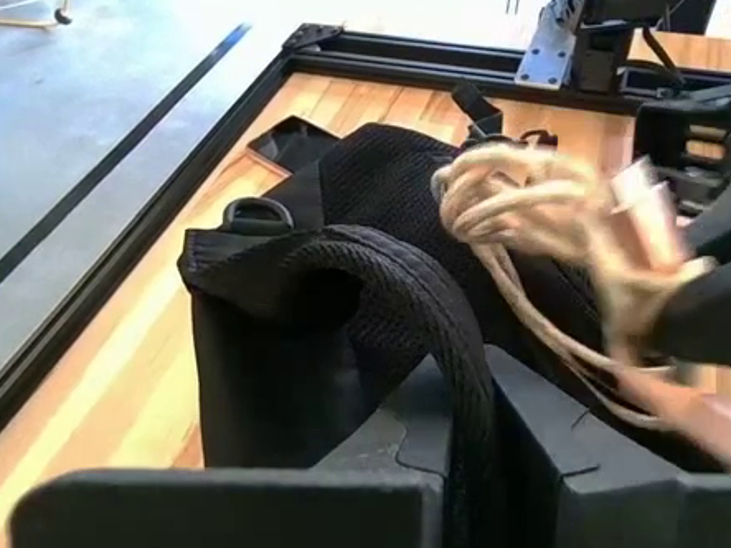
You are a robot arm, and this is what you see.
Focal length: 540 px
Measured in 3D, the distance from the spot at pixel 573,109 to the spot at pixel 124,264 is 49.7 centimeters.
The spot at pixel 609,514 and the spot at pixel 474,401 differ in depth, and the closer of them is the spot at pixel 609,514.
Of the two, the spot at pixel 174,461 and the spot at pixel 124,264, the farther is the spot at pixel 124,264.
